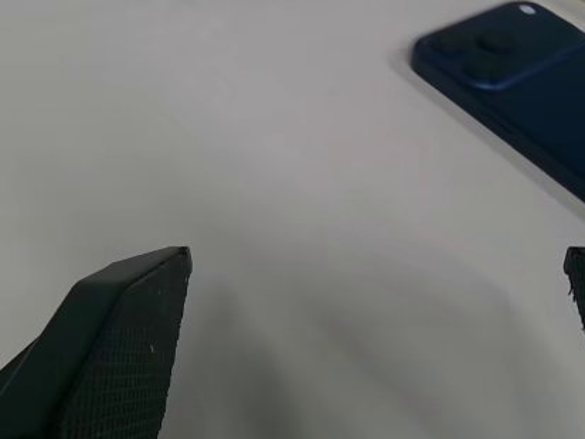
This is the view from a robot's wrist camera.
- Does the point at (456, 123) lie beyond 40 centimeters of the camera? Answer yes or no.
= no
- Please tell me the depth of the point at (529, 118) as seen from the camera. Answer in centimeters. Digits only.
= 18.8
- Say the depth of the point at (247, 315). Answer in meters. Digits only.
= 0.131
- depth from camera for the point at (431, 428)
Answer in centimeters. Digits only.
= 11.5
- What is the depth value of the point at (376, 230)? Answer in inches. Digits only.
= 6.1
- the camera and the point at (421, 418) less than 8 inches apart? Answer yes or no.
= yes
